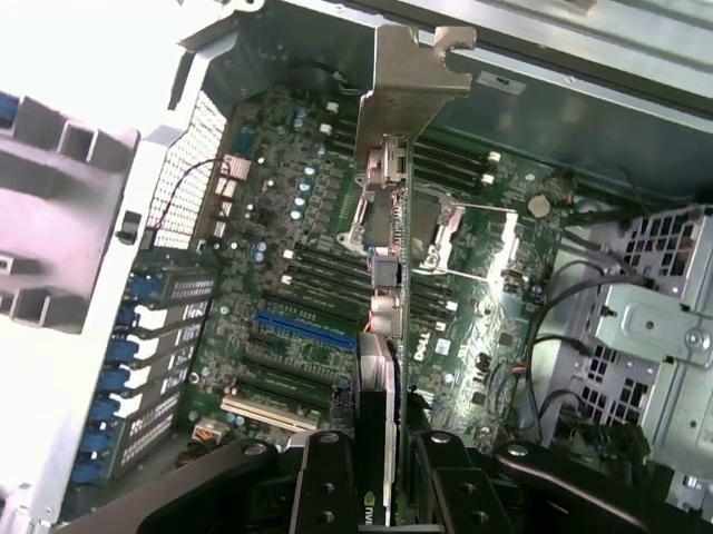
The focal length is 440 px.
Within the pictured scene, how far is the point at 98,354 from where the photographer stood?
24.4 cm

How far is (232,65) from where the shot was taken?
288 mm

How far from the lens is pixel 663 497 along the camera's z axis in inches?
12.21

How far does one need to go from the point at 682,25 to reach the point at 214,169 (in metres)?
0.460

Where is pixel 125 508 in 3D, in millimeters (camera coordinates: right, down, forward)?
(-40, 42, 76)

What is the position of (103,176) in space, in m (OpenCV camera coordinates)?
(-0.238, -0.090, 0.409)

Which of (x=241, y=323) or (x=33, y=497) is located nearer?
(x=33, y=497)

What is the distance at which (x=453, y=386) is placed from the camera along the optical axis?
39.3 centimetres

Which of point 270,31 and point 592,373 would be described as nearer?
point 270,31

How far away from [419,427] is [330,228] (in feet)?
0.938

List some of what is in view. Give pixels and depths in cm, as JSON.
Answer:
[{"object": "motherboard", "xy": [300, 290], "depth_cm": 39.2}, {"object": "drive cage", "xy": [656, 333], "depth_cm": 31.3}, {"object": "CPU socket", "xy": [446, 240], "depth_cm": 38.4}, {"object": "gpu", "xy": [383, 333], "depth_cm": 15.0}]

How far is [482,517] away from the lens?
0.074 metres

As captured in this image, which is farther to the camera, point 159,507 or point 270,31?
point 270,31

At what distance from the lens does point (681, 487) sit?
0.306 meters

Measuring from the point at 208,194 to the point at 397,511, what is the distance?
30.5 centimetres

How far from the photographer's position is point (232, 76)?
0.300 metres

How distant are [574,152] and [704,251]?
0.119 m

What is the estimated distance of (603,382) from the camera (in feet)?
1.232
